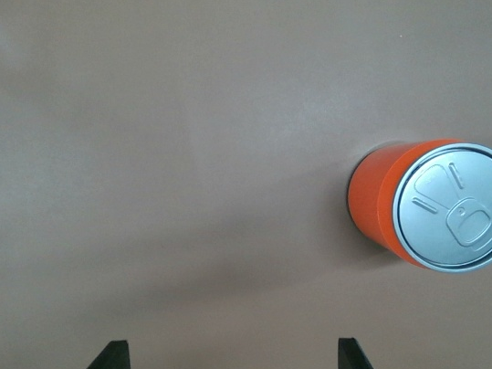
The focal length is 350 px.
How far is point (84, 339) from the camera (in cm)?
69.7
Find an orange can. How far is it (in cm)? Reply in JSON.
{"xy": [441, 202], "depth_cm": 44.6}
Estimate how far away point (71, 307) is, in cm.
68.7
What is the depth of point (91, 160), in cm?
64.1
